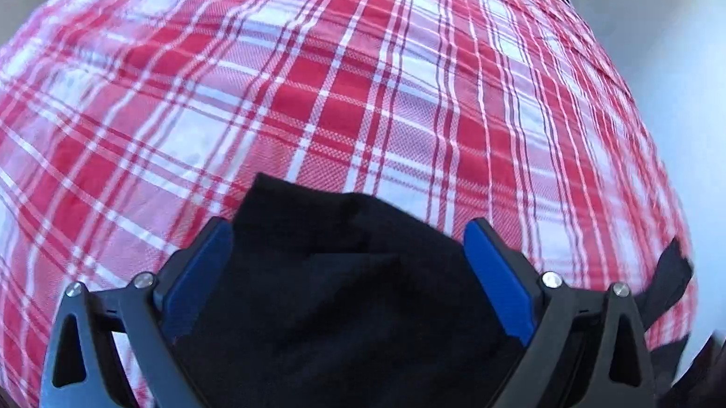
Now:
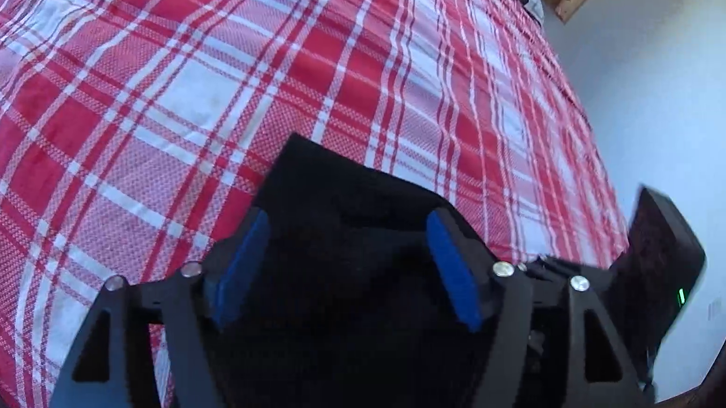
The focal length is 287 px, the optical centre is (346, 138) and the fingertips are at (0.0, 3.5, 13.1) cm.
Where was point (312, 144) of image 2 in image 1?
[276, 179]
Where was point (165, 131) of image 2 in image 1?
[165, 172]
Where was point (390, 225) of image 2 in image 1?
[363, 244]
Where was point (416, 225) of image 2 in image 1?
[391, 243]
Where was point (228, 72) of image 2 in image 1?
[217, 115]
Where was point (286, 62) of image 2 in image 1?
[268, 97]
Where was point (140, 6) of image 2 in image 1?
[142, 67]
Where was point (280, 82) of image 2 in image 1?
[263, 116]
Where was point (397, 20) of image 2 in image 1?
[388, 31]
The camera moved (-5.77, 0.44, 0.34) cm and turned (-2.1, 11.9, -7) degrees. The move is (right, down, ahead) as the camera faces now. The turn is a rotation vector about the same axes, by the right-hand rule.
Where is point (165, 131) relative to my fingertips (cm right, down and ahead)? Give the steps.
In image 1: (165, 172)
Lens distortion: too large to triangulate
Depth by eye ~ 13.6 cm
Right of the camera ~ -10.0 cm
Down from the camera ~ -0.4 cm
From the fingertips = (right, down, depth) - fingertips = (-10.0, -0.4, 13.6) - (0.0, 3.5, 13.1) = (-10.0, -3.9, 0.5) cm
Between the fingers? no
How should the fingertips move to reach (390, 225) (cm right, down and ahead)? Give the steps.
In image 1: (363, 244)
Lens distortion: small
Without the rotation = (363, 244) rotated by (2.1, -11.9, 7) degrees = (291, 231)
Shift in x = 291 - 390 = -99 px
Pixels from centre = 291 - 346 = -55 px
Depth = (focal length * move right - pixels from centre * move ahead) / shift = (287 * (-5.77) - (-55) * 0.34) / (-99) = (-1655.99 - (-18.7)) / (-99) = -1637.29 / (-99) = 16.5 cm
Right of the camera ~ 2.7 cm
Down from the camera ~ 5.2 cm
From the fingertips = (right, down, depth) - fingertips = (2.7, 5.2, 16.5) - (0.0, 3.5, 13.1) = (2.7, 1.7, 3.4) cm
Between the fingers? no
